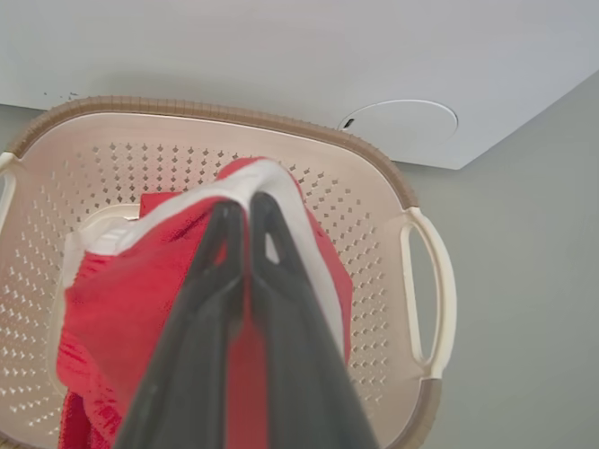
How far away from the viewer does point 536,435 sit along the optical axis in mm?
474

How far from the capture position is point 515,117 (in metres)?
0.424

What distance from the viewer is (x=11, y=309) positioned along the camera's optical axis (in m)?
0.300

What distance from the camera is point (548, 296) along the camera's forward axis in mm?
534

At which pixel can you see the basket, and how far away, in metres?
(187, 110), 0.326 metres

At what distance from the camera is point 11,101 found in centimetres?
40.0

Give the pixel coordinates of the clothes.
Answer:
(116, 318)

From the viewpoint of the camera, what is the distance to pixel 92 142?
33.4cm

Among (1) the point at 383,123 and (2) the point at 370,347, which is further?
(1) the point at 383,123

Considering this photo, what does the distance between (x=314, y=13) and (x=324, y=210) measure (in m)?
0.173

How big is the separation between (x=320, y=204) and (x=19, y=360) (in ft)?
0.886

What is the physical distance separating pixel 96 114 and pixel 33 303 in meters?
0.160

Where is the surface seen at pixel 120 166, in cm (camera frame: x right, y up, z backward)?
(-15.8, 5.0, -37.2)

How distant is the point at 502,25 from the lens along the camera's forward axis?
0.313m

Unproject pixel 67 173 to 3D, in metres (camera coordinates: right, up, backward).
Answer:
(-0.191, 0.041, -0.343)

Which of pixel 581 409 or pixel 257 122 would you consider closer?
pixel 257 122

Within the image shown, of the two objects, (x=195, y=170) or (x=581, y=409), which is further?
(x=581, y=409)

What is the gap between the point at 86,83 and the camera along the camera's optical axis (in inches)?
14.69

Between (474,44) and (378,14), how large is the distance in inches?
3.24
